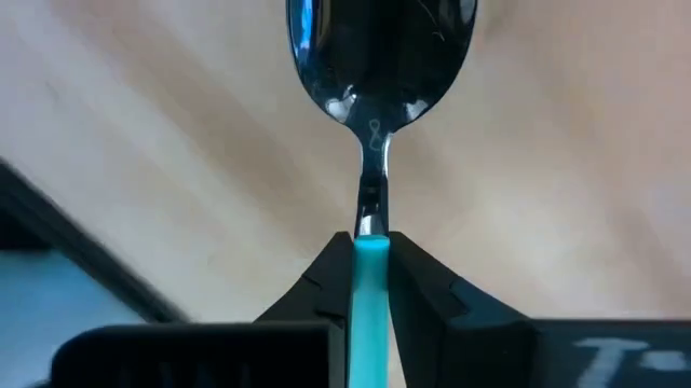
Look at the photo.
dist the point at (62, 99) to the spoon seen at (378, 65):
4.7 inches.
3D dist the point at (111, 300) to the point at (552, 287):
7.6 inches.
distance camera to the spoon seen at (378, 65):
3.6 inches.
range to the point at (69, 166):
5.5 inches.
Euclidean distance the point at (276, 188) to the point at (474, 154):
2.9 inches.
